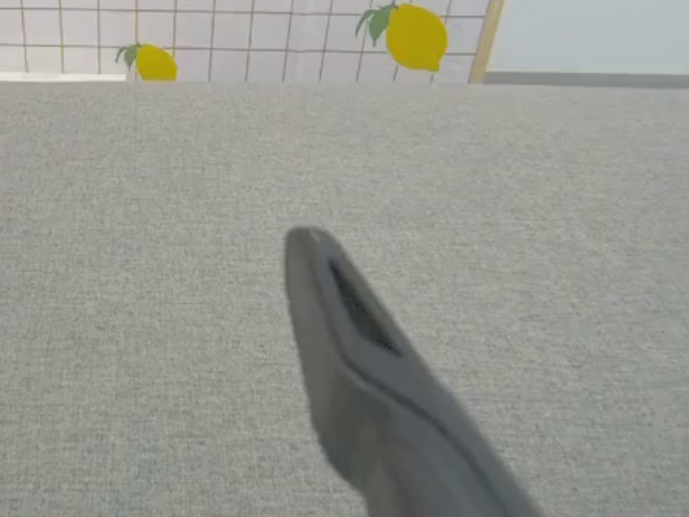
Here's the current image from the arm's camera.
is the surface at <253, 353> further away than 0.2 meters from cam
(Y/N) Y
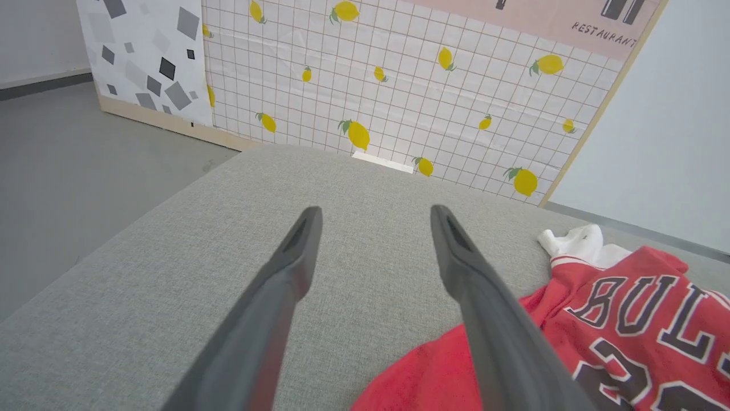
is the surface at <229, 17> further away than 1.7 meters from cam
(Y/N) N
